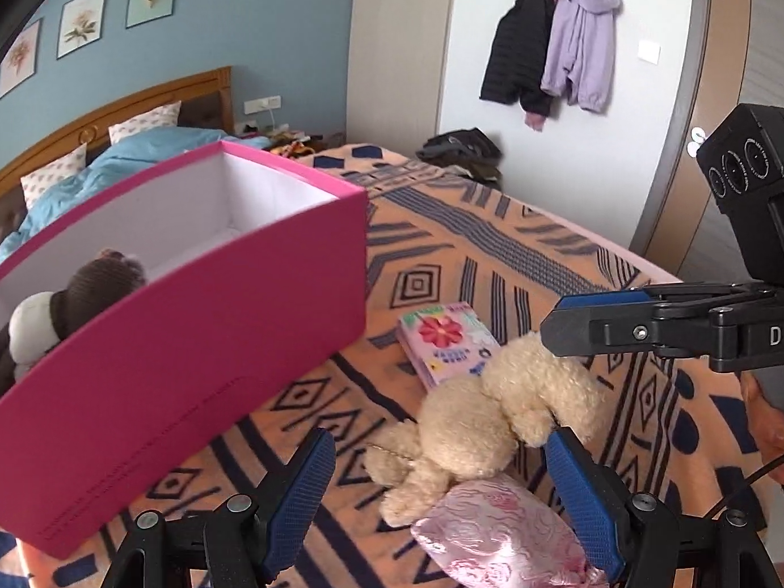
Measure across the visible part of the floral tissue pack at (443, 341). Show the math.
True size ~ 5.4 cm
Endpoints: (406, 355), (486, 327)
Size in the image = sqrt((486 - 406)**2 + (355 - 327)**2) = 85 px
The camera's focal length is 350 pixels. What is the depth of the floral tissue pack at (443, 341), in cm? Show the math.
Depth = focal length * true size / size in the image = 350 * 5.4 / 85 = 22.2 cm
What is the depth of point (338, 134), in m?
2.061
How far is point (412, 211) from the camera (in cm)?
39.2
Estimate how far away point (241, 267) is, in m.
0.134
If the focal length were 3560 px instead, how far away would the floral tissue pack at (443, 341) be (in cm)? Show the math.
Depth = focal length * true size / size in the image = 3560 * 5.4 / 85 = 226.2 cm
